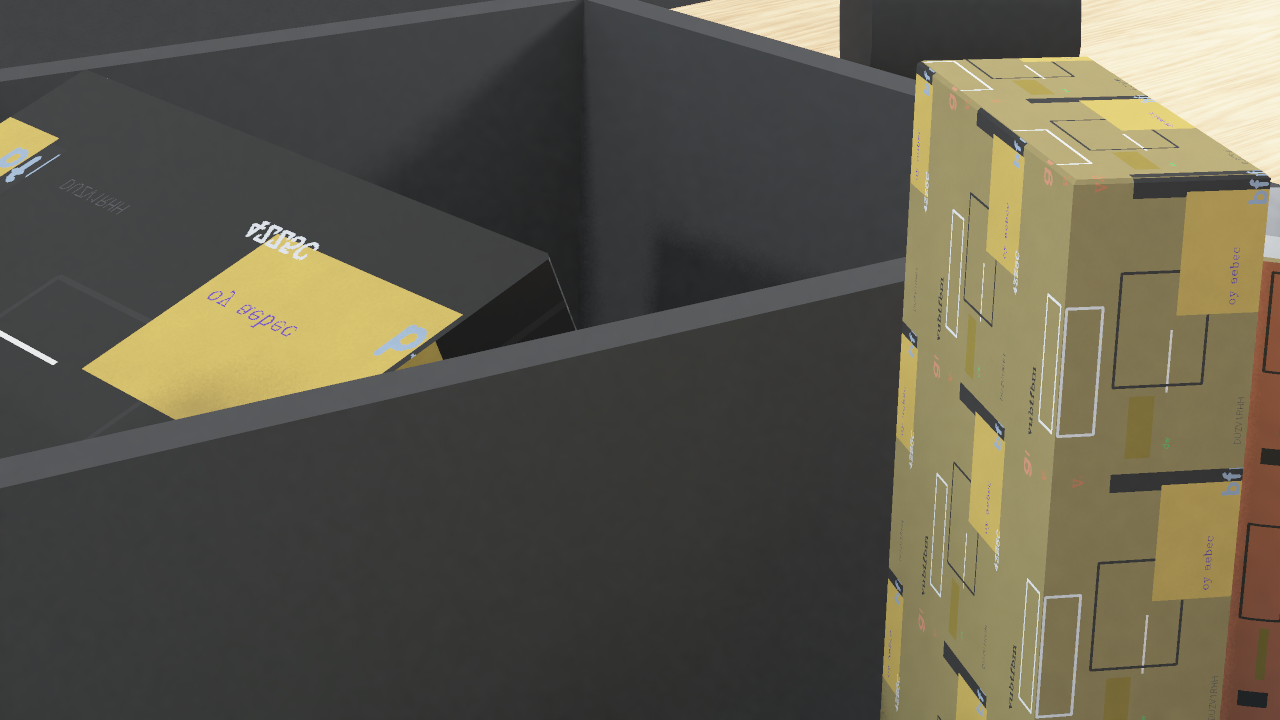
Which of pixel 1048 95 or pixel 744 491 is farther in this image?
pixel 744 491

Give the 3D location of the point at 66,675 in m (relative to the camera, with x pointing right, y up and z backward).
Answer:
(-0.111, -0.061, -0.593)

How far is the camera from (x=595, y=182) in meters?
1.011

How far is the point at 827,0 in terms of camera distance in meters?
1.584

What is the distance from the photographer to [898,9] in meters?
1.023

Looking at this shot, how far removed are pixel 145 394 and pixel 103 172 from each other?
4.60 inches

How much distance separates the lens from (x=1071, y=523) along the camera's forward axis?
0.575 m

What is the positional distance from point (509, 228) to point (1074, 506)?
45.3cm

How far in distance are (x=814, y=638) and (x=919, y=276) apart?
11.7 cm

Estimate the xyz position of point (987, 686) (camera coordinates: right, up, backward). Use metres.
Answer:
(0.070, -0.065, -0.614)

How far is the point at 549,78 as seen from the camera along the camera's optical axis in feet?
3.274

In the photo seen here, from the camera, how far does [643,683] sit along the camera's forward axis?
0.693 m

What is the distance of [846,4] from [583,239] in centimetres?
13.4

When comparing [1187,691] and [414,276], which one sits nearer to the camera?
[1187,691]

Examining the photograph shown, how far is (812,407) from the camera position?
0.704m

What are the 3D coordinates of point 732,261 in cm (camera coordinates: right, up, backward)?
(2.9, 3.1, -96.3)

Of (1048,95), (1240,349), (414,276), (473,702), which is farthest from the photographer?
(414,276)

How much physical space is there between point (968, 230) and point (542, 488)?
11.2 centimetres

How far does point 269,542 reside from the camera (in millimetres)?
616

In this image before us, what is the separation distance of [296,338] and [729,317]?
0.328 ft

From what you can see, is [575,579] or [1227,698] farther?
[1227,698]

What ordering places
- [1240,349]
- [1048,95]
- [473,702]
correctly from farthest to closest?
[473,702] → [1048,95] → [1240,349]

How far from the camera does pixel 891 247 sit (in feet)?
2.964
